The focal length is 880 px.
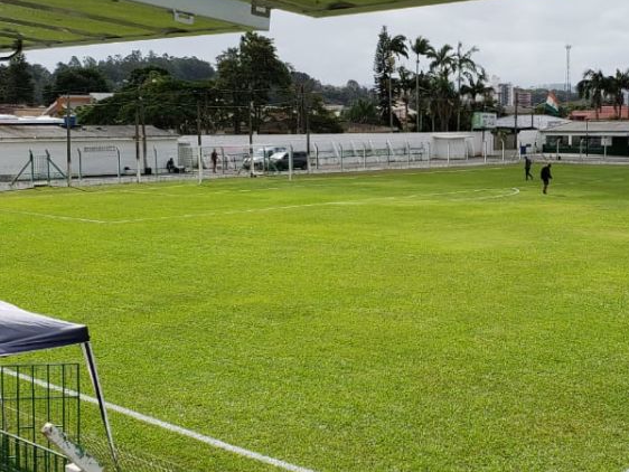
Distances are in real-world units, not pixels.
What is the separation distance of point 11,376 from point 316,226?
1836 cm

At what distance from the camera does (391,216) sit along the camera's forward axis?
33.3 m

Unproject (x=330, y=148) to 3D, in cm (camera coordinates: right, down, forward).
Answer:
(144, -736, 7359)

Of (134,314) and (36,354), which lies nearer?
(36,354)

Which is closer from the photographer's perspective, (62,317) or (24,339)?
(24,339)

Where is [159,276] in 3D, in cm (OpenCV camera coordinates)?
(-344, 90, 2027)

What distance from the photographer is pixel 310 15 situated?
5094 mm

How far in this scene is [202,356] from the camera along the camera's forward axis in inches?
521

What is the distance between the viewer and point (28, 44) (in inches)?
245

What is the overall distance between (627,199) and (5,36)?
3687cm

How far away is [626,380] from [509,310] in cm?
462

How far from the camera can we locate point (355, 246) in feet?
81.3

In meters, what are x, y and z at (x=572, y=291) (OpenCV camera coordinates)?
(5.30, 1.14, 17.71)

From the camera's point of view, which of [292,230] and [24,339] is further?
[292,230]

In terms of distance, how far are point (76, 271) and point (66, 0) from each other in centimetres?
1737

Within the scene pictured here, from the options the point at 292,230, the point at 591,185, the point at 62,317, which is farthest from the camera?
the point at 591,185

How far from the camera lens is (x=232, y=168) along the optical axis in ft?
221

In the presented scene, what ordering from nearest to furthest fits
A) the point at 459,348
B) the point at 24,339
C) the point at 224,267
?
the point at 24,339 → the point at 459,348 → the point at 224,267

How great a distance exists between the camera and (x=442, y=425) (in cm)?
998

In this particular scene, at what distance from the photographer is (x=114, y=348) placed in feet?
45.6

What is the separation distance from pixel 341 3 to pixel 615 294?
14099mm

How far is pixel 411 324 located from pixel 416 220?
55.5 ft

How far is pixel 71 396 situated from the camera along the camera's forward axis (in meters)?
11.2
